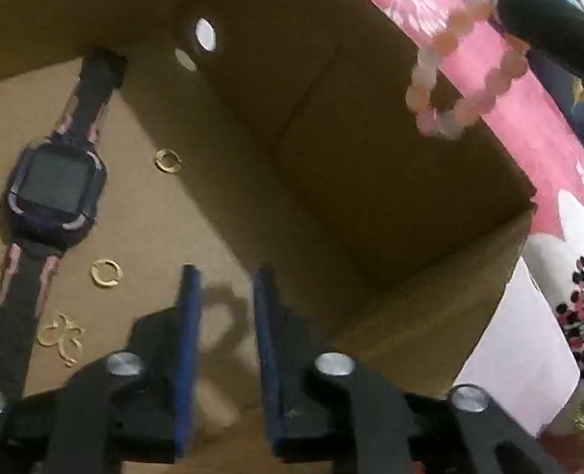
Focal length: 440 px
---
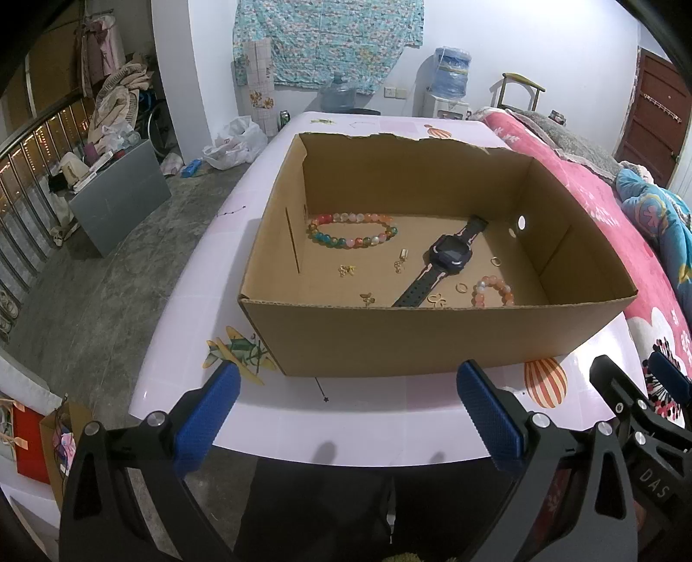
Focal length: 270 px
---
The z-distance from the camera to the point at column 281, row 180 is 0.182 metres.
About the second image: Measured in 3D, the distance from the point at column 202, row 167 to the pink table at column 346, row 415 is 1.826 metres.
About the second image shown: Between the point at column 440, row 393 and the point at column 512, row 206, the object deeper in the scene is the point at column 512, row 206.
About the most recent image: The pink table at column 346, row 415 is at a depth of 0.189 metres.
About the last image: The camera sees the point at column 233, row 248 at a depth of 0.293 metres.
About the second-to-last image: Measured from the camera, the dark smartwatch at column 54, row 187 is 0.163 metres away.
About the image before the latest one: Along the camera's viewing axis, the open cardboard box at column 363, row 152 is 0.209 metres out.
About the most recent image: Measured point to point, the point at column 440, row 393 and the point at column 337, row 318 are 0.130 metres apart.
